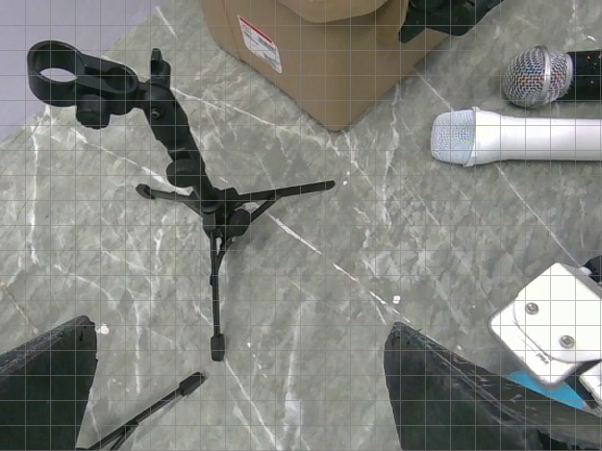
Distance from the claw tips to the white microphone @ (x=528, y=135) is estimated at 36.4 cm.
